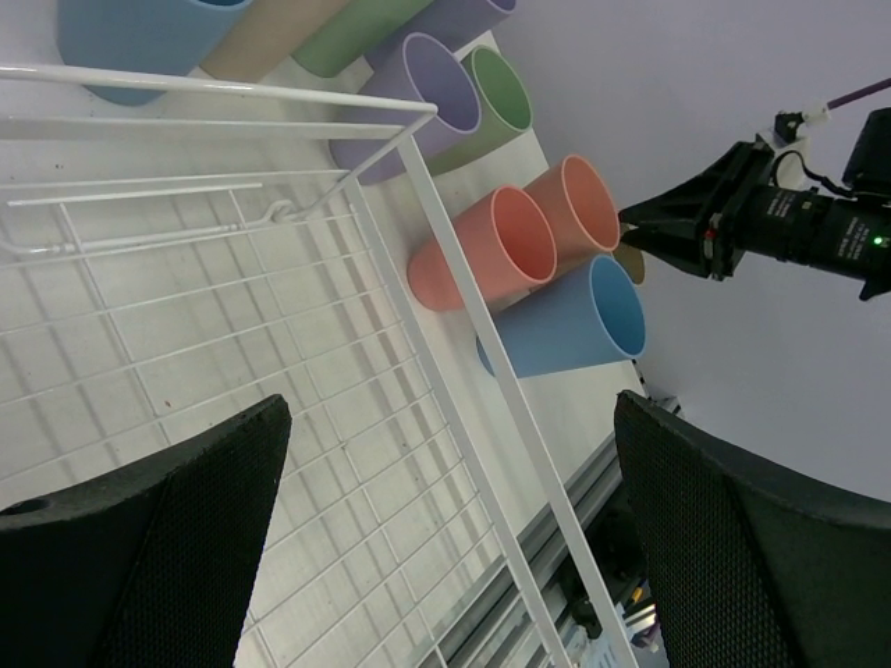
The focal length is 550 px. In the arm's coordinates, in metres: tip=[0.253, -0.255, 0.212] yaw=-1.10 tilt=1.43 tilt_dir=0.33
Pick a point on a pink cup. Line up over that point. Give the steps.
Pink cup: pixel (493, 233)
Where the gripper would land: (172, 505)
Gap right in the picture: about 0.131 m
Gap up in the picture: about 0.186 m
Picture right, in the arm's axes = (cos(yaw), sin(yaw)) = (cos(-1.10), sin(-1.10)) = (0.454, -0.891)
Picture up, in the arm's axes = (-sin(yaw), cos(yaw)) = (0.891, 0.454)
Move = gap right * picture right + gap up * picture up = 0.131 * (0.454, -0.891) + 0.186 * (0.891, 0.454) = (0.225, -0.032) m
New position = tip + move = (0.253, -0.255) + (0.225, -0.032) = (0.478, -0.287) m
Distance to move = sqrt(0.225^2 + (-0.032)^2) = 0.227 m
Already lined up (within 0.02 m)? 0.227 >= 0.02, so no
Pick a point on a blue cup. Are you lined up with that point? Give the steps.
Blue cup: pixel (582, 320)
Where the gripper would land: (172, 505)
Gap right in the picture: about 0.220 m
Gap up in the picture: about 0.148 m
Picture right, in the arm's axes = (cos(yaw), sin(yaw)) = (cos(-1.10), sin(-1.10)) = (0.454, -0.891)
Picture up, in the arm's axes = (-sin(yaw), cos(yaw)) = (0.891, 0.454)
Move = gap right * picture right + gap up * picture up = 0.220 * (0.454, -0.891) + 0.148 * (0.891, 0.454) = (0.232, -0.129) m
New position = tip + move = (0.253, -0.255) + (0.232, -0.129) = (0.485, -0.384) m
Distance to move = sqrt(0.232^2 + (-0.129)^2) = 0.265 m
Lined up (within 0.02 m)? 0.265 >= 0.02, so no
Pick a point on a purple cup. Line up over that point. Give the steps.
Purple cup: pixel (455, 21)
Where the gripper would land: (172, 505)
Gap right in the picture: about 0.095 m
Gap up in the picture: about 0.385 m
Picture right, in the arm's axes = (cos(yaw), sin(yaw)) = (cos(-1.10), sin(-1.10)) = (0.454, -0.891)
Picture up, in the arm's axes = (-sin(yaw), cos(yaw)) = (0.891, 0.454)
Move = gap right * picture right + gap up * picture up = 0.095 * (0.454, -0.891) + 0.385 * (0.891, 0.454) = (0.386, 0.090) m
New position = tip + move = (0.253, -0.255) + (0.386, 0.090) = (0.639, -0.165) m
Distance to move = sqrt(0.386^2 + 0.090^2) = 0.396 m
Already lined up (within 0.02 m)? 0.396 >= 0.02, so no
